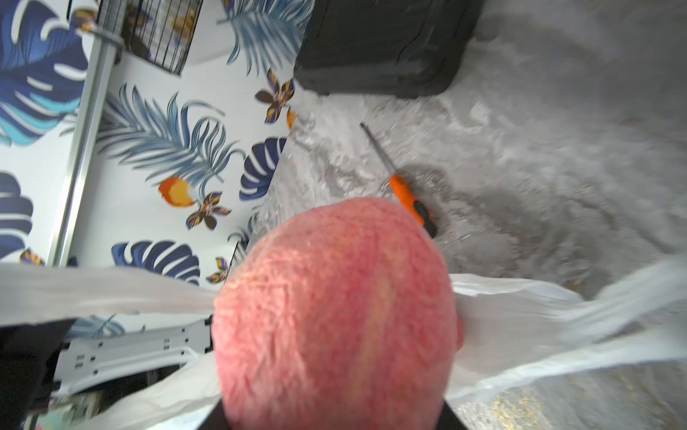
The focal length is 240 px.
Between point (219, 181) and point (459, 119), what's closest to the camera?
That's point (459, 119).
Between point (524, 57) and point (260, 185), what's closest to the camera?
That's point (524, 57).
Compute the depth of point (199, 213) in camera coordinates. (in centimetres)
66.2 cm or so.
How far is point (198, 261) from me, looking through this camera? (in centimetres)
Somewhere near 71.1 cm.
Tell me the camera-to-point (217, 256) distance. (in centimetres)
Looks like 74.0 cm.
